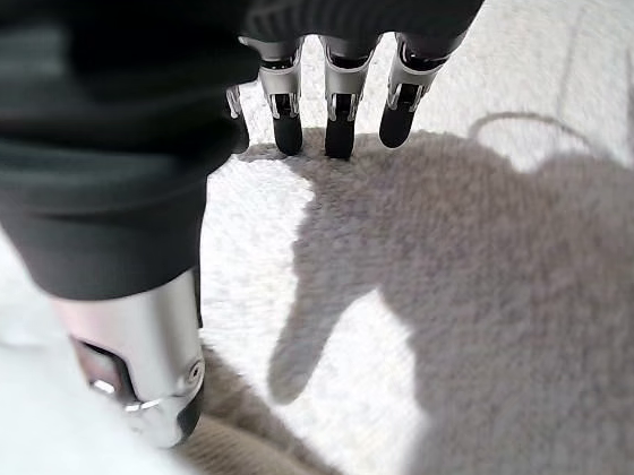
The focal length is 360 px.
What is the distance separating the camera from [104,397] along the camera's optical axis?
0.074 meters

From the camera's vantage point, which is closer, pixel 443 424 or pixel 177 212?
pixel 177 212

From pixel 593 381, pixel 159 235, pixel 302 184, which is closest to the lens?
pixel 159 235

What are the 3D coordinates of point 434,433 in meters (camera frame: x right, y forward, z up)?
(0.038, 0.119, -0.065)

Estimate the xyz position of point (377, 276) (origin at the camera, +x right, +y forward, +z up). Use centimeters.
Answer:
(2.4, 14.6, -1.6)

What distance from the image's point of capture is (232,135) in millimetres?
62

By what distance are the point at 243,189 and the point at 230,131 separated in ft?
0.376

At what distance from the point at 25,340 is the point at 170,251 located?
0.130 m

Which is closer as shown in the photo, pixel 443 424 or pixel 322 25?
pixel 322 25

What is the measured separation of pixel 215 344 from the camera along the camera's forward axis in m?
0.140

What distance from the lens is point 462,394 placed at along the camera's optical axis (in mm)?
123

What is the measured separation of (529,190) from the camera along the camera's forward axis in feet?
0.503

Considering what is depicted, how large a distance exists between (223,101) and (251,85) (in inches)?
5.91

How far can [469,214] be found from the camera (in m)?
0.152

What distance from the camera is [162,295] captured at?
0.065 metres

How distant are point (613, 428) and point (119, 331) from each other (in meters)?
0.143

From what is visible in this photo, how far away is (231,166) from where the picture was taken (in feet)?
0.589

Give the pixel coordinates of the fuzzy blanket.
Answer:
(494,295)
